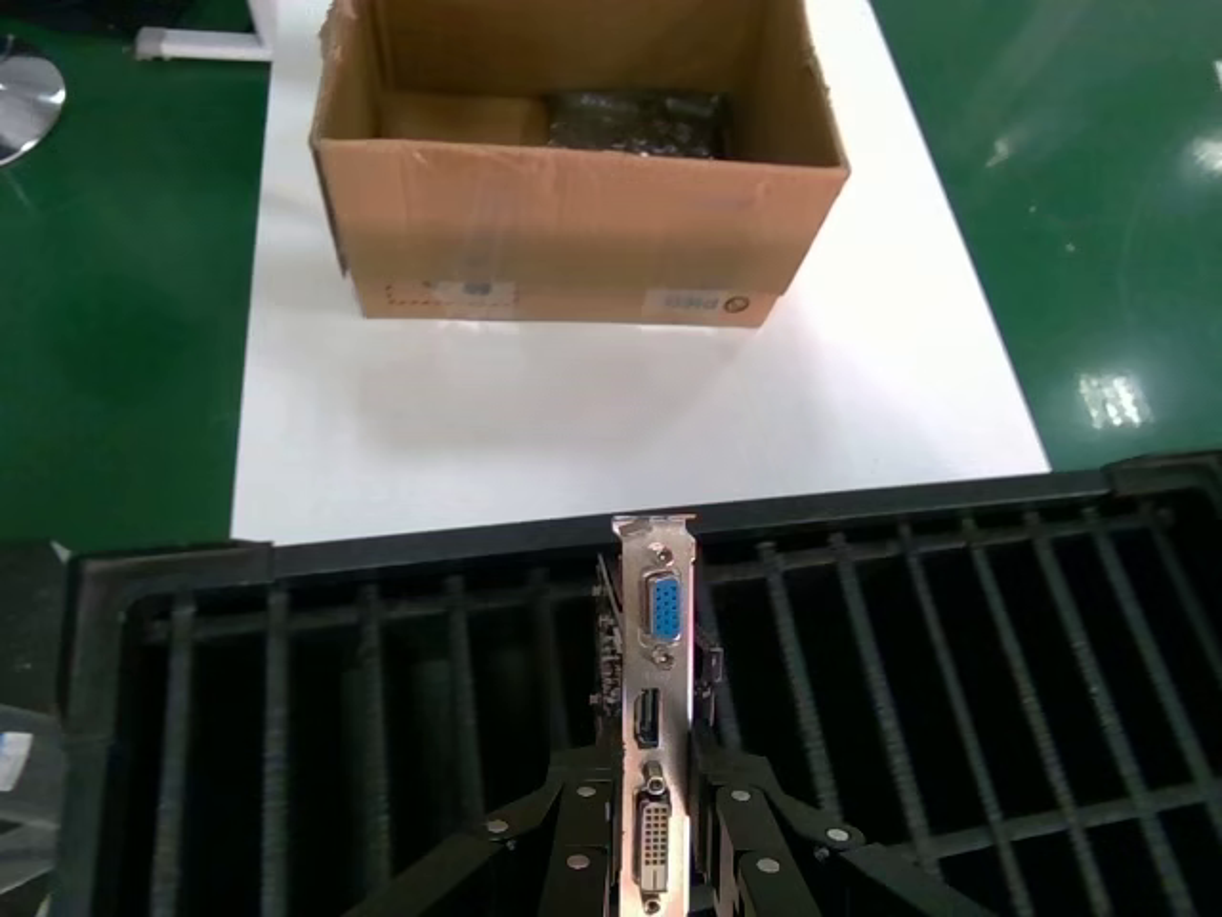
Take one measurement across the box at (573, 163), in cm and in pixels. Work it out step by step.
Real size ≈ 29.8 cm
Edge pixels: (317, 163), (844, 163)
Size in the image = 844 - 317 = 527 px
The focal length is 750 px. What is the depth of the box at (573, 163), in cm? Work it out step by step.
Distance from the camera = focal length · real size / size in the image = 750 · 29.8 / 527 = 42.4 cm
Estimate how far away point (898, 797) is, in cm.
33.5
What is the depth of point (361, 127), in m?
0.524
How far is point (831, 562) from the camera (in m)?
0.377
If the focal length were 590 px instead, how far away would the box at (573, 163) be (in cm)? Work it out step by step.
Distance from the camera = focal length · real size / size in the image = 590 · 29.8 / 527 = 33.4 cm
